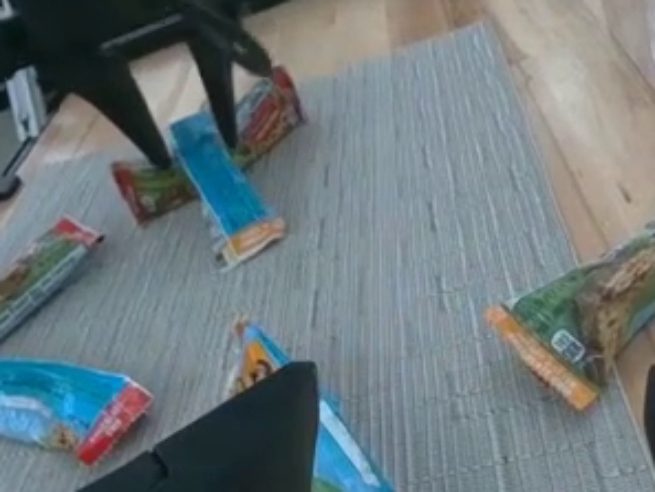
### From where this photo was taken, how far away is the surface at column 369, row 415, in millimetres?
263 mm

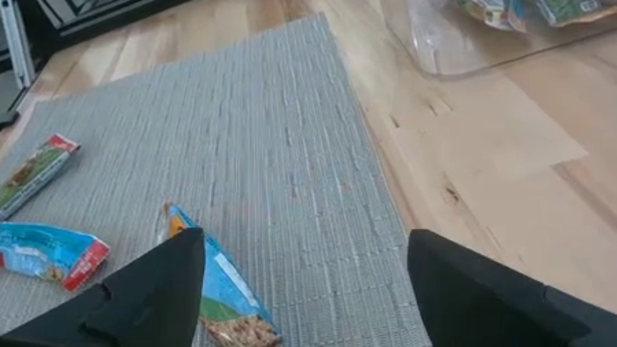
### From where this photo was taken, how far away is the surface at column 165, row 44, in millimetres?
558 mm

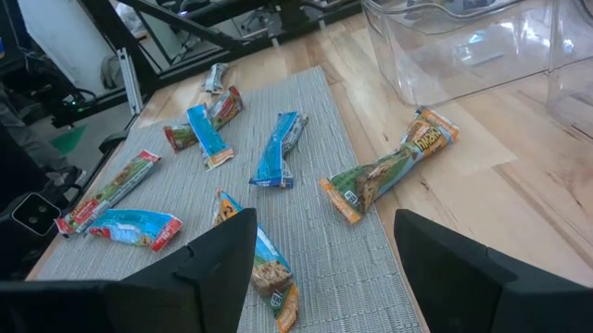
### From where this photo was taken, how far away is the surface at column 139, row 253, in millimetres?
294 mm

